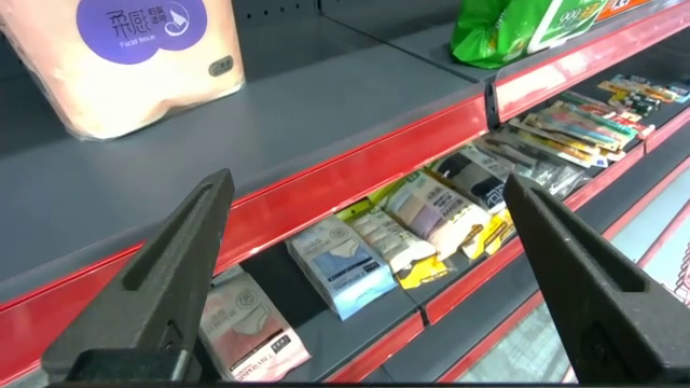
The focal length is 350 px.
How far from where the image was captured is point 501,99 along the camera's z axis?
14.09 inches

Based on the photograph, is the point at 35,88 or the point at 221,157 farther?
the point at 35,88

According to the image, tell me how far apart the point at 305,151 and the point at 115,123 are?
16.2cm

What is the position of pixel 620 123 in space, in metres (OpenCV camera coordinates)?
(0.807, -0.224, 1.028)

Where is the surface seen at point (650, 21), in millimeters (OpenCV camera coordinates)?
(425, -249, 491)

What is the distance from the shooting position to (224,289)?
650mm

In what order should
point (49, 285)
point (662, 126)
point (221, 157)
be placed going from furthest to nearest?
point (662, 126), point (221, 157), point (49, 285)

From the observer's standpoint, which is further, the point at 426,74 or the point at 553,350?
the point at 553,350

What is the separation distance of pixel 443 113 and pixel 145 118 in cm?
26.0

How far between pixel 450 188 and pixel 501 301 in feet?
1.675

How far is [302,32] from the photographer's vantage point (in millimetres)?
479

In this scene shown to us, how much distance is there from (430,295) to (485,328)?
18.09 inches

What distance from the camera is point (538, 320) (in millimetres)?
1146

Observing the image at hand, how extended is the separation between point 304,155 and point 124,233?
12.8 cm

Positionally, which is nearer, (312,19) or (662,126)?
(312,19)

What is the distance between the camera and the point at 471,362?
982 millimetres

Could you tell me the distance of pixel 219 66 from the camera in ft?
1.037

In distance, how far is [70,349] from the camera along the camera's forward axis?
0.067 m

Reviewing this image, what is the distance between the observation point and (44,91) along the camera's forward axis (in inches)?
10.92

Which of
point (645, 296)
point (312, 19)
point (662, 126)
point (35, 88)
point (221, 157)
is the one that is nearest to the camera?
point (645, 296)

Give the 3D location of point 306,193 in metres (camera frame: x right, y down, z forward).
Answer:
(-0.028, -0.005, 0.270)

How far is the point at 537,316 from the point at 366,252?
0.811 m

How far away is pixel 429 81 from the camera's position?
354 mm
